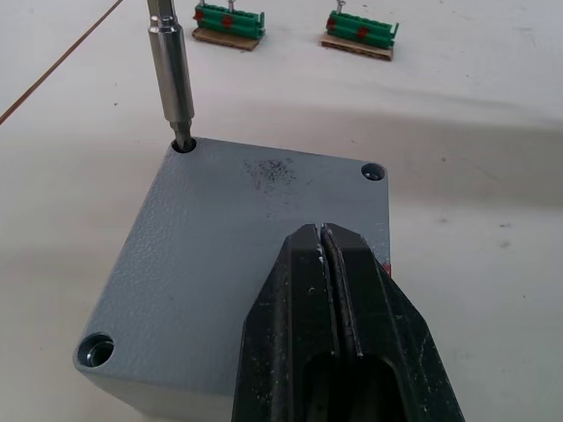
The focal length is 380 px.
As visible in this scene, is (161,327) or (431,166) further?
(431,166)

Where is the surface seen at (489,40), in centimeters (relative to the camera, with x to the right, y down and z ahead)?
(16.0, -13.1, 28.8)

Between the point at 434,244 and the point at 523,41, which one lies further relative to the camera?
the point at 523,41

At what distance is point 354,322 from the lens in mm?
63

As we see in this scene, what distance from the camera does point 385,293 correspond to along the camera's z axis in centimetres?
6.9

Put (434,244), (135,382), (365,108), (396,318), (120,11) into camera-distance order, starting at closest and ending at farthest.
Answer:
(396,318)
(135,382)
(434,244)
(365,108)
(120,11)

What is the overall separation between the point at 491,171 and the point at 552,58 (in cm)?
14.6

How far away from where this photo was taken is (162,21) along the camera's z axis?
0.313 feet

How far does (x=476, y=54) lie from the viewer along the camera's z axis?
10.78 inches

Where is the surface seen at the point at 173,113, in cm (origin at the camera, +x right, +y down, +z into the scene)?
(-3.1, -2.8, 11.0)

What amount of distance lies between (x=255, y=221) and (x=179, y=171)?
0.03 m

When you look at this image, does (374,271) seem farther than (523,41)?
No

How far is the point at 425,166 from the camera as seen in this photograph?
204 millimetres

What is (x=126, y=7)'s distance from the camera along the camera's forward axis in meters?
0.28

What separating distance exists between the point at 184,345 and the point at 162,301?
0.039 ft

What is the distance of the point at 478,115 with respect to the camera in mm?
232

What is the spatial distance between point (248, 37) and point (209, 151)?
0.539 ft

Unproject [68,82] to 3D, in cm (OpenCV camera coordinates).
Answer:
(-12.7, -7.7, 22.6)

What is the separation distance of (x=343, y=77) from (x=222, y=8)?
9.3cm

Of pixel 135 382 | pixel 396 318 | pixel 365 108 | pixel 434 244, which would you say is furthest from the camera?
pixel 365 108

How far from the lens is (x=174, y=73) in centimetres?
10.3

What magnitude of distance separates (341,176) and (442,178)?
105 millimetres

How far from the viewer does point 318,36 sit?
273 millimetres
